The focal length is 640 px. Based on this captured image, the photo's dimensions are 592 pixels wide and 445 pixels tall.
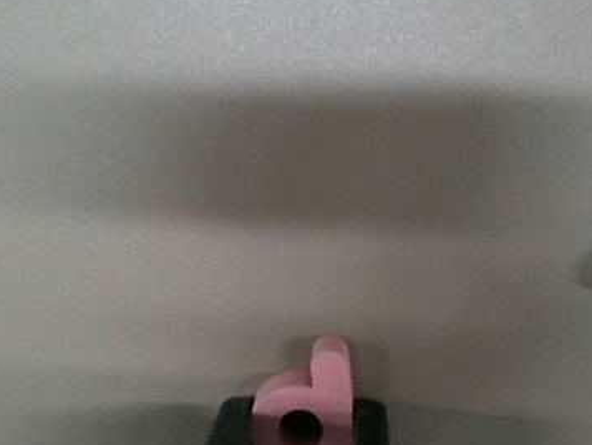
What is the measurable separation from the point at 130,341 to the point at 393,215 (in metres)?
0.07

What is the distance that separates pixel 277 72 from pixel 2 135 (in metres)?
0.06

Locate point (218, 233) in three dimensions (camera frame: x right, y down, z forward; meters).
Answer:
(-0.018, 0.002, 0.150)

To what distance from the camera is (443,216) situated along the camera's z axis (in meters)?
0.15

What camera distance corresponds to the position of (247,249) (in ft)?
0.50

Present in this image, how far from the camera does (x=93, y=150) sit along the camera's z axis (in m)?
0.15

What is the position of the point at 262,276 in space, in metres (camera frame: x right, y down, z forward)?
(-0.008, 0.012, 0.153)

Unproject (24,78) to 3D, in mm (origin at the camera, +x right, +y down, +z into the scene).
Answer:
(-60, -32, 144)

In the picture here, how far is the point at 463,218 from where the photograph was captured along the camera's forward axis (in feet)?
0.48

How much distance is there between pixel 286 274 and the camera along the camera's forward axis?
0.499 feet

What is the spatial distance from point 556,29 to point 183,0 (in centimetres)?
8.1

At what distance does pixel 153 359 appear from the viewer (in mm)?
160

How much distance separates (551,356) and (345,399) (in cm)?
5.1

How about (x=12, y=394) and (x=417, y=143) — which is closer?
(x=417, y=143)

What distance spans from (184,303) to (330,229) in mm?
39

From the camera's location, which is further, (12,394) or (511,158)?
(12,394)

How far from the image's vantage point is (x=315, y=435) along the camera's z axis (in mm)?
159

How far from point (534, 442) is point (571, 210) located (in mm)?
61

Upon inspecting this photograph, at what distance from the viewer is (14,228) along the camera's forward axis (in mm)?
153

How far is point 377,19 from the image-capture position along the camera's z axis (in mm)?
136

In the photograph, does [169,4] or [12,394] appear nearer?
[169,4]
